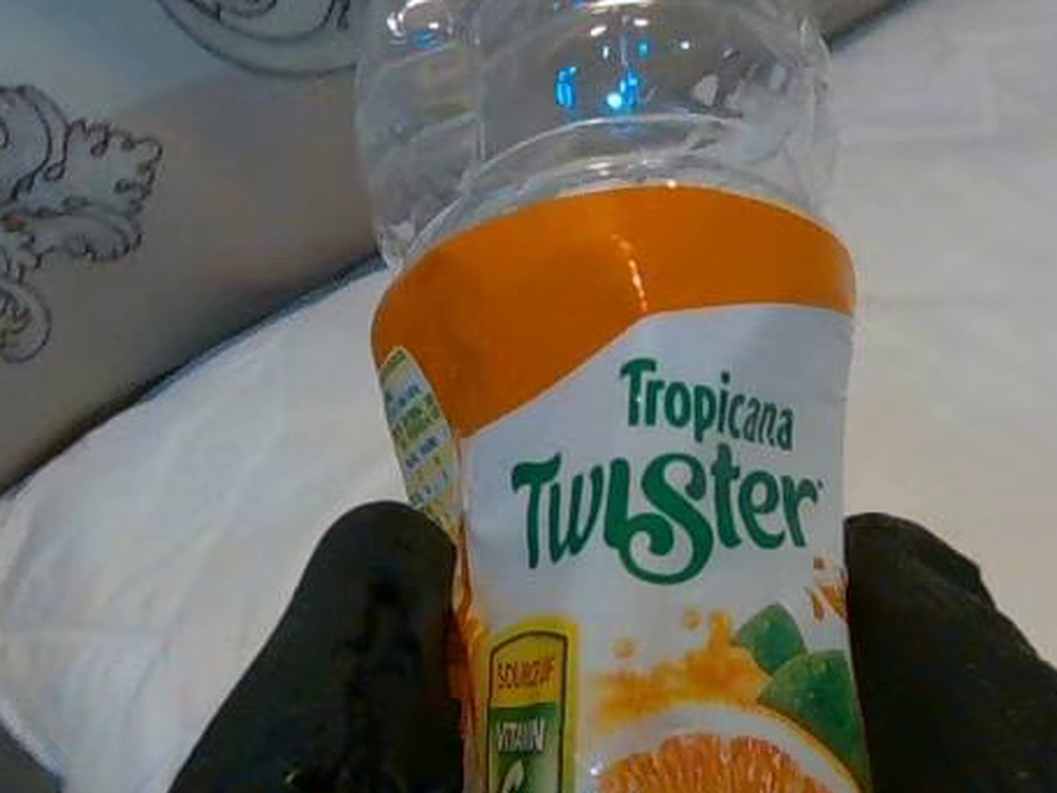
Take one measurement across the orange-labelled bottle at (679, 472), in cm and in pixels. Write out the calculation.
Real size: about 4.2 cm
Edge pixels: (408, 491), (843, 462)
Apparent size = sqrt((843 - 408)^2 + (491 - 462)^2) = 436 px
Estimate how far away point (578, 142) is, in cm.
9.3
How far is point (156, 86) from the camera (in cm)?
34.3
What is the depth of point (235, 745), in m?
0.064
